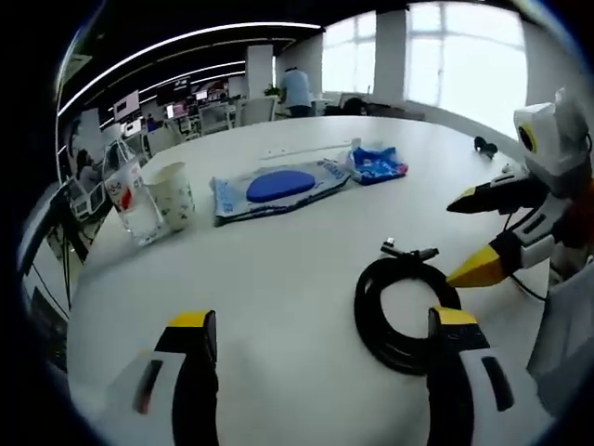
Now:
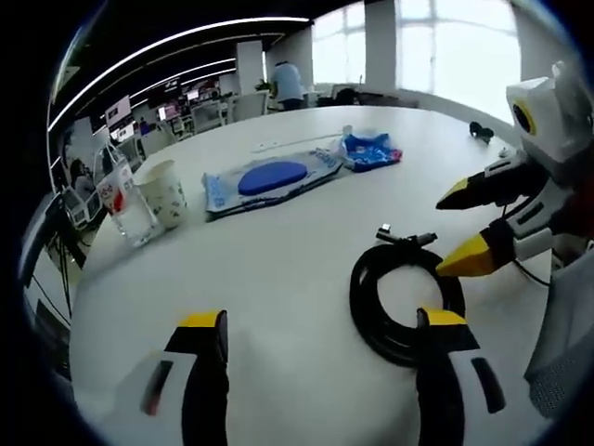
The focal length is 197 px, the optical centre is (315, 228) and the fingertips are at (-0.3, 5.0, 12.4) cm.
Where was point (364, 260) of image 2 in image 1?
[368, 272]
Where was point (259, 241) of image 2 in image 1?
[267, 248]
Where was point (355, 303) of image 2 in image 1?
[359, 313]
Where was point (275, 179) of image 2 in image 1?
[283, 188]
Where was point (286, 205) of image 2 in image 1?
[294, 214]
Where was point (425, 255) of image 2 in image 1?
[427, 269]
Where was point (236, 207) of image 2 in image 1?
[244, 214]
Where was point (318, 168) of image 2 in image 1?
[326, 179]
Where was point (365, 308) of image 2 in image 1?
[369, 318]
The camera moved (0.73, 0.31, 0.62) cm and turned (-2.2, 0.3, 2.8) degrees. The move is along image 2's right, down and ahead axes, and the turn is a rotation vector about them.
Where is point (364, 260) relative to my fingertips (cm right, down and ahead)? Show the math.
In image 1: (368, 272)
Lens distortion: small
With the camera's turn undone = (368, 272) rotated by (2.2, -0.3, -2.8) degrees = (368, 261)
Parallax in x = 368 − 364 = 4 px, too small to triangulate
Depth ≈ 16.4 cm
Right of the camera = (x − centre x) × depth / focal length = (364 − 315) × 16.4 / 197 = 4.1 cm
Down from the camera = (y − centre y) × depth / focal length = (260 − 228) × 16.4 / 197 = 2.7 cm
Offset = (right, down, depth) − fingertips = (4.1, 2.7, 16.4) − (-0.3, 5.0, 12.4) = (4.4, -2.3, 4.0) cm
Between the fingers? no
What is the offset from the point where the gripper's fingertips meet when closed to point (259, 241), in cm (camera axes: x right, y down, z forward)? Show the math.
In image 1: (267, 248)
Lens distortion: small
With the camera's turn undone = (267, 248) rotated by (2.2, -0.3, -2.8) degrees = (267, 243)
Parallax in x = 267 − 259 = 8 px, too small to triangulate
Depth ≈ 20.2 cm
Right of the camera ≈ -5.9 cm
Down from the camera ≈ 1.3 cm
Offset = (right, down, depth) − fingertips = (-5.9, 1.3, 20.2) − (-0.3, 5.0, 12.4) = (-5.6, -3.7, 7.8) cm
Between the fingers? no
